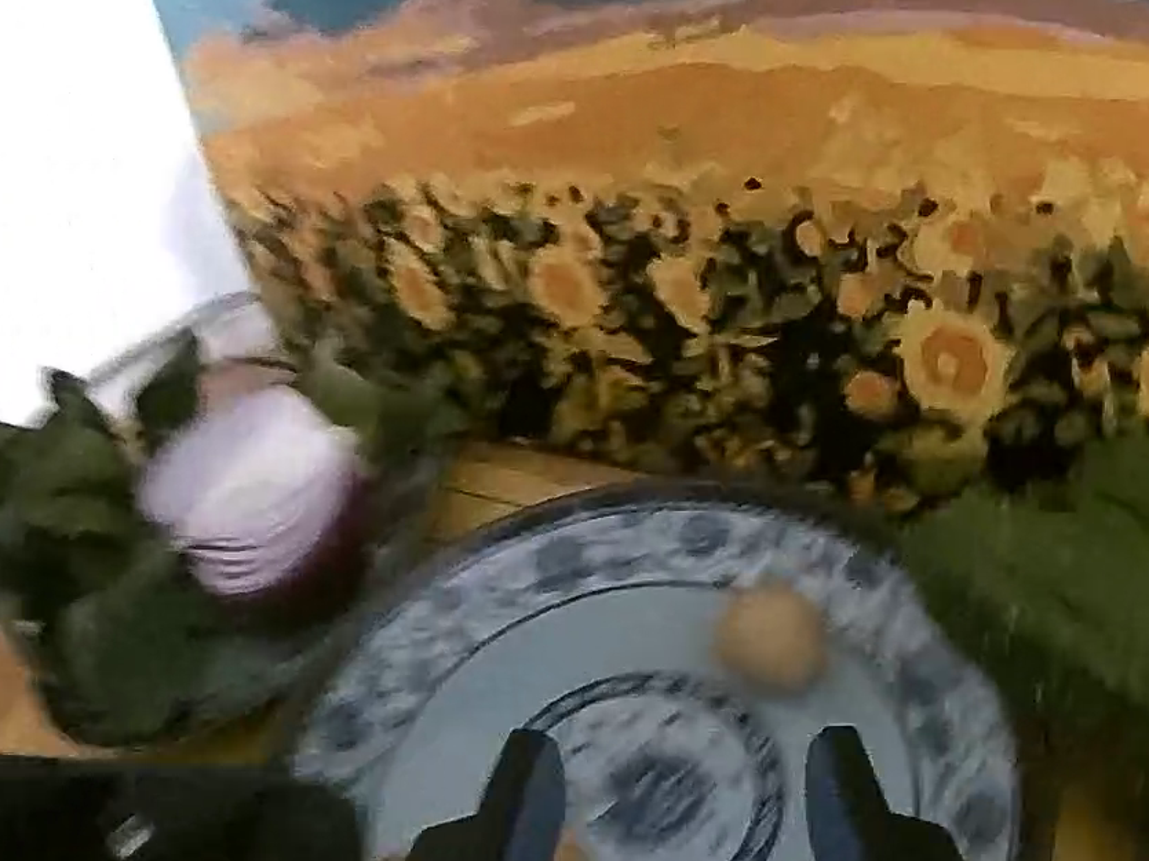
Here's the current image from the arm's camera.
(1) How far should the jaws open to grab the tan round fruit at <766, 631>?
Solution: 26mm
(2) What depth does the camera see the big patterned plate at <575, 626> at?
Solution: 216mm
